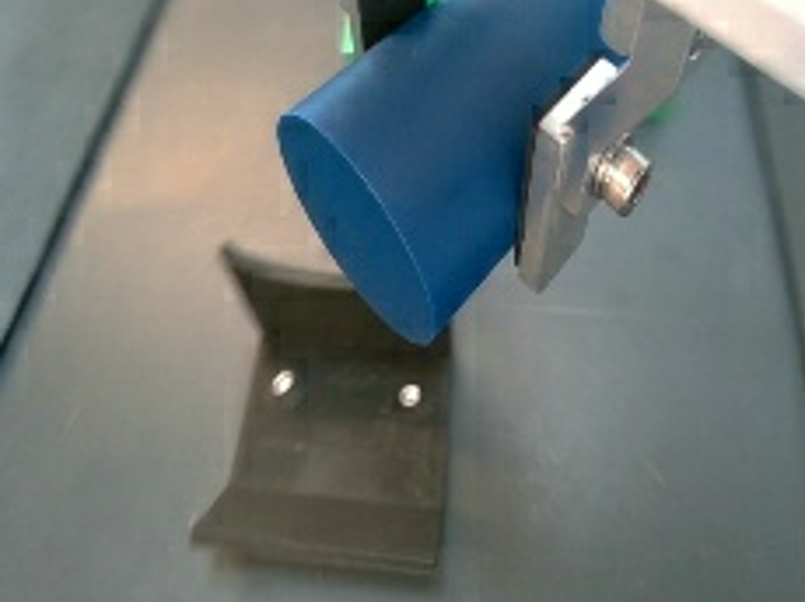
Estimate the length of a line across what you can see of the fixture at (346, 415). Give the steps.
Actual size: about 11.7 cm
Opposite edges: (246, 404), (444, 426)
Size in the image = sqrt((444 - 246)^2 + (426 - 404)^2) = 199 px
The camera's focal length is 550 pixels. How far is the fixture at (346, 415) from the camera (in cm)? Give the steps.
Depth = focal length * actual size / size in the image = 550 * 11.7 / 199 = 32.3 cm
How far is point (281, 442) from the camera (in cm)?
31.0
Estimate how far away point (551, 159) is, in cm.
10.5
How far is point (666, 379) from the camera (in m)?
0.322
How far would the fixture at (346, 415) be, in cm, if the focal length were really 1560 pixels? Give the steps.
Depth = focal length * actual size / size in the image = 1560 * 11.7 / 199 = 91.7 cm
